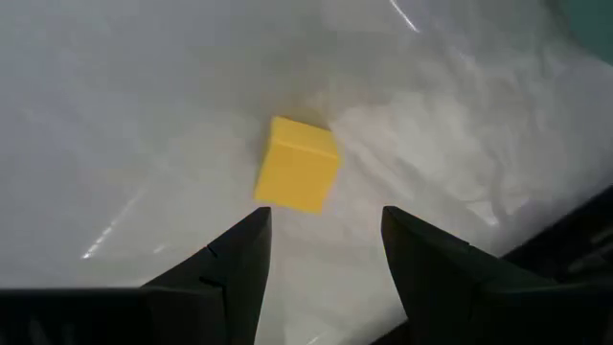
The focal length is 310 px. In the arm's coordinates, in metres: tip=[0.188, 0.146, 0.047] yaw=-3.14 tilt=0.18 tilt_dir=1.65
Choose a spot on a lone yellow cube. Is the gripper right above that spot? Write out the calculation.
Lone yellow cube: at (298, 164)
Where the gripper would land: (330, 192)
Offset right in the image ≈ -0.013 m
Offset up in the image ≈ 0.012 m
Image right, in the arm's axes = (cos(yaw), sin(yaw)) = (cos(-3.14), sin(-3.14)) = (-1.000, -0.002)
Image up, in the arm's axes = (-sin(yaw), cos(yaw)) = (0.002, -1.000)
Move = offset right × image right + offset up × image up = -0.013 × (-1.000, -0.002) + 0.012 × (0.002, -1.000) = (0.013, -0.012) m
Target = tip + move = (0.188, 0.146) + (0.013, -0.012) = (0.201, 0.134) m
Length of the move = √(0.013² + (-0.012)²) = 0.018 m
Lined up (within 0.02 m)? 0.018 < 0.02, so yes
